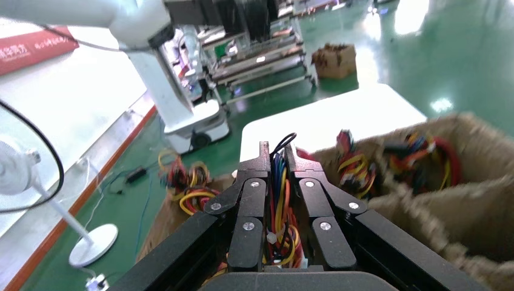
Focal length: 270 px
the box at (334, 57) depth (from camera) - 3.0 metres
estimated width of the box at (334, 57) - 0.5 metres
